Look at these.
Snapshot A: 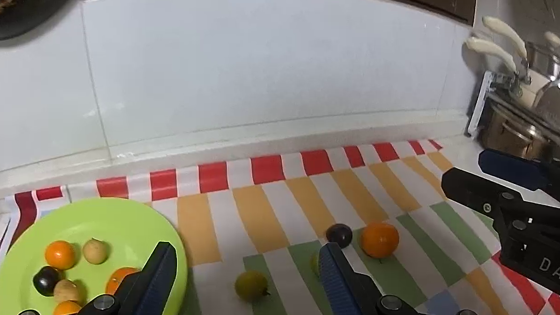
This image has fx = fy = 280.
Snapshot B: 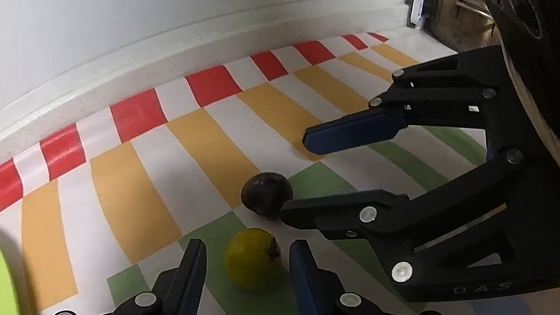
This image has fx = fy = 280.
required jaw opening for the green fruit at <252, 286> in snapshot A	1.1 inches.
